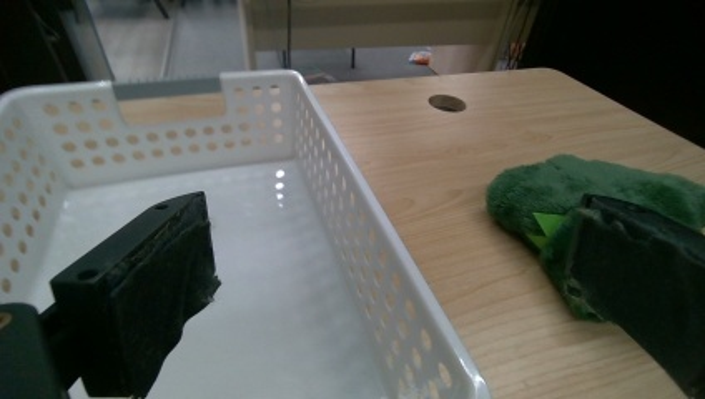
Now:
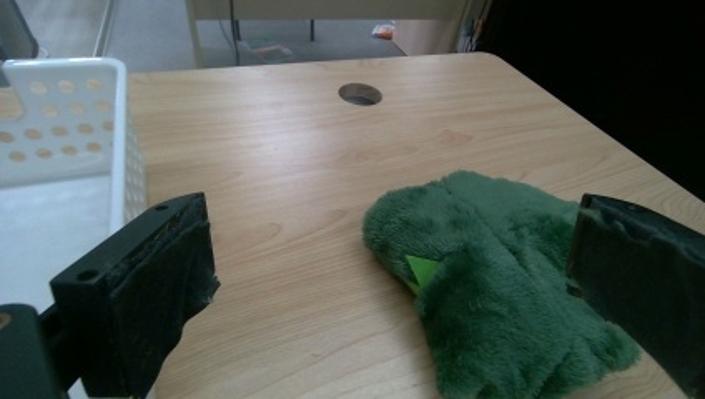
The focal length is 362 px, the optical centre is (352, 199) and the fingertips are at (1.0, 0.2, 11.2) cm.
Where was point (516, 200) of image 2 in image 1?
[616, 172]
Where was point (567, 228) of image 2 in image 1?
[668, 190]
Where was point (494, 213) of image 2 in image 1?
[601, 181]
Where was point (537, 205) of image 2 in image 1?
[636, 175]
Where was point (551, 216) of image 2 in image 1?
[651, 182]
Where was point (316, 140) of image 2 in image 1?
[421, 138]
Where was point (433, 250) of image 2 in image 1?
[557, 206]
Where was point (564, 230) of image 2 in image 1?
[665, 191]
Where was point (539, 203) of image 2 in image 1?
[637, 174]
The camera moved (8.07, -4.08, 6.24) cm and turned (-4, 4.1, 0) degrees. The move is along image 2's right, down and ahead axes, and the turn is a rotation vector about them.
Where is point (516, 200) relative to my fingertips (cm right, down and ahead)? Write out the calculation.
In image 1: (616, 172)
Lens distortion: small
With the camera's turn undone = (616, 172) rotated by (4, -4.1, 0) degrees = (580, 148)
Shift in x = 580 - 516 = 64 px
Pixels from centre = 580 - 352 = 228 px
Depth = (focal length * move right - pixels from centre * move ahead) / shift = (362 * 8.07 - 228 * 6.24) / 64 = (2921.34 - 1422.72) / 64 = 1498.62 / 64 = 23.4 cm
Right of the camera = (x - centre x) * depth / focal length = (516 - 352) * 23.4 / 362 = 10.6 cm
Down from the camera = (y - centre y) * depth / focal length = (200 - 199) * 23.4 / 362 = 0.1 cm
From the fingertips = (right, down, depth) - fingertips = (10.6, 0.1, 23.4) - (1.0, 0.2, 11.2) = (9.6, -0.1, 12.2) cm
Would the fingertips close on that exact spot? no
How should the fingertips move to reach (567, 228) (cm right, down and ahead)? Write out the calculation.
In image 1: (668, 190)
Lens distortion: small
With the camera's turn undone = (668, 190) rotated by (4, -4.1, 0) degrees = (626, 166)
Shift in y = 166 - 228 = -62 px
Pixels from centre = 166 - 199 = -33 px
Depth = (focal length * move down - pixels from centre * move ahead) / shift = (362 * (-4.08) - (-33) * 6.24) / (-62) = (-1476.96 - (-205.92)) / (-62) = -1271.04 / (-62) = 20.5 cm
Right of the camera = (x - centre x) * depth / focal length = (567 - 352) * 20.5 / 362 = 12.2 cm
Down from the camera = (y - centre y) * depth / focal length = (228 - 199) * 20.5 / 362 = 1.6 cm
From the fingertips = (right, down, depth) - fingertips = (12.2, 1.6, 20.5) - (1.0, 0.2, 11.2) = (11.2, 1.4, 9.3) cm
Would the fingertips close on that exact spot? no
